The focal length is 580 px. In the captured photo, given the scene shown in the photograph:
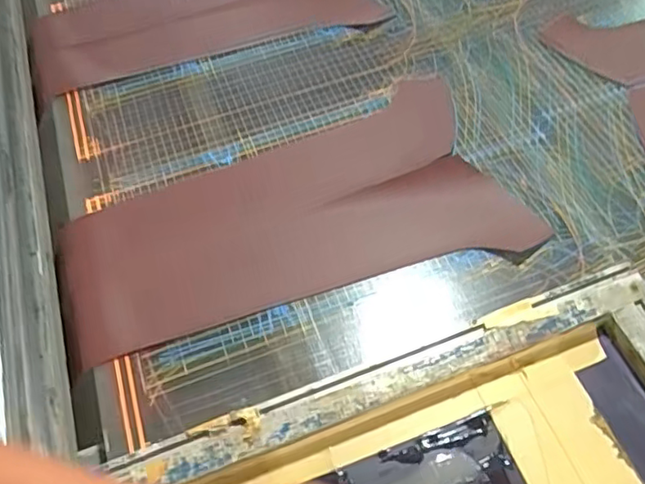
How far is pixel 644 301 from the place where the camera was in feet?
1.742

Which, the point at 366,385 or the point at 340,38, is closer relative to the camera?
the point at 366,385

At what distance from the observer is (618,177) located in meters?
0.644

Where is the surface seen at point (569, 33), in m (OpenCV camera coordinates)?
(0.349, -0.295, 0.813)

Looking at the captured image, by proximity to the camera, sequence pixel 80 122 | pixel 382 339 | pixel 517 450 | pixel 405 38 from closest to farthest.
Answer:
pixel 517 450, pixel 382 339, pixel 80 122, pixel 405 38

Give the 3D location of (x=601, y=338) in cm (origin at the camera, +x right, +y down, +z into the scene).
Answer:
(26.1, 9.0, 53.9)

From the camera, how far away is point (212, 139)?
2.299 feet

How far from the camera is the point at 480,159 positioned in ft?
2.216

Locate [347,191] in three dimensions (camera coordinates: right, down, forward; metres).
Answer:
(0.028, -0.055, 0.638)

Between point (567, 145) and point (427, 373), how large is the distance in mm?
347

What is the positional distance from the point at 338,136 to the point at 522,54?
291 mm

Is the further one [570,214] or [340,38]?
[340,38]

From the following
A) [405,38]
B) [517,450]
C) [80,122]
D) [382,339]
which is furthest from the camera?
[405,38]

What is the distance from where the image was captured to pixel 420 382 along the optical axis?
0.497 metres

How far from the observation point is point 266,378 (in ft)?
1.754

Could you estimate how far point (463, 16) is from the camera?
2.743ft

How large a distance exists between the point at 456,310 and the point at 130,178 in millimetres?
391

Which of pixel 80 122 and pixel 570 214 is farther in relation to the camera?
pixel 80 122

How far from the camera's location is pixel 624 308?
1.722ft

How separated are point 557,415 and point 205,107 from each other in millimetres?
521

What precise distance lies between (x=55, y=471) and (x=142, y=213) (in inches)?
13.98

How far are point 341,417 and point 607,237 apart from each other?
1.120 feet

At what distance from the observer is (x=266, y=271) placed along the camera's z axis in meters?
0.596
